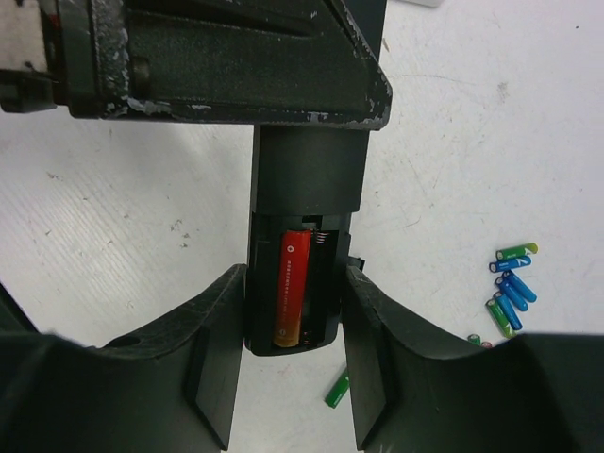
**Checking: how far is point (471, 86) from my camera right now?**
0.345 metres

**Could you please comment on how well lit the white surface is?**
The white surface is lit fairly evenly and is clear enough to show its small marks and scuffs.

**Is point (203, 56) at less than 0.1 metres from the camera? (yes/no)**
yes

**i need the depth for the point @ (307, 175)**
0.114 metres

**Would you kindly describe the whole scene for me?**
A black gripper is holding a dark object with an open compartment that has a red cylinder inside it, above a white, slightly marked surface. Several small green and blue cylinders that look like batteries lie on the surface, mostly towards the right. Part of a worn black mechanical structure fills the upper left of the view.

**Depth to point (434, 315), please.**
0.345 metres

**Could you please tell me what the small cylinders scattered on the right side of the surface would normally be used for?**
They look like batteries, which are normally used to power small electronic devices.

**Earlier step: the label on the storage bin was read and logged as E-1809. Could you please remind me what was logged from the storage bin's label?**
The storage bin's label was logged as E-1809.

